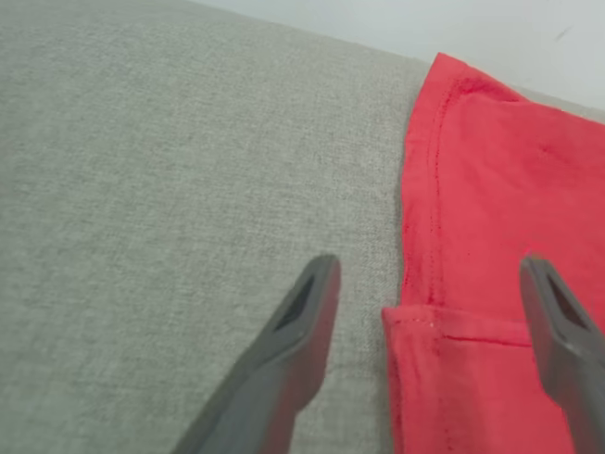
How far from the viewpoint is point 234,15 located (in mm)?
309

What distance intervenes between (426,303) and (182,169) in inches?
4.14

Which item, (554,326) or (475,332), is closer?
(554,326)

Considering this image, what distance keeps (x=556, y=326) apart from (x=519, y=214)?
0.415 ft

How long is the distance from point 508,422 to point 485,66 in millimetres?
442

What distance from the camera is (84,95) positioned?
21.3 centimetres

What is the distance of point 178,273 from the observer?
15.1 centimetres

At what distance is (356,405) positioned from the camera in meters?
0.12

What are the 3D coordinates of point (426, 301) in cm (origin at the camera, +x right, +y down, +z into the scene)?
(4.1, 2.5, 14.5)

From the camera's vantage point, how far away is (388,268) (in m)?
0.16

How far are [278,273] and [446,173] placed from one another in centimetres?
9.4

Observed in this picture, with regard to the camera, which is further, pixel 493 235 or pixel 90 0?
pixel 90 0

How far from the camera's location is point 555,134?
0.22m

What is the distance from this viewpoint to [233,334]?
13.8cm

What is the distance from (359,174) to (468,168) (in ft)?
0.18

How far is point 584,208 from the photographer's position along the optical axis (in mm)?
195

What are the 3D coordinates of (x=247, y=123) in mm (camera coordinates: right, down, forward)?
(-22, -46, 212)

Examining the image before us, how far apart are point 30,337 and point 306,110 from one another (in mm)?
146

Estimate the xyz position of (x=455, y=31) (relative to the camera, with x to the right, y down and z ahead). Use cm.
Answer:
(15.6, -20.3, 44.9)

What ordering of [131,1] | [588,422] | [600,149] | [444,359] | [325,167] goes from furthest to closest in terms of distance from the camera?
[131,1], [600,149], [325,167], [444,359], [588,422]

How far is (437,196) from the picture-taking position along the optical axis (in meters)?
0.18

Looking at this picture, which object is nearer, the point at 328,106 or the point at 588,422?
the point at 588,422

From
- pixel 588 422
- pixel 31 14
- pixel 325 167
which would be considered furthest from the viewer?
pixel 31 14
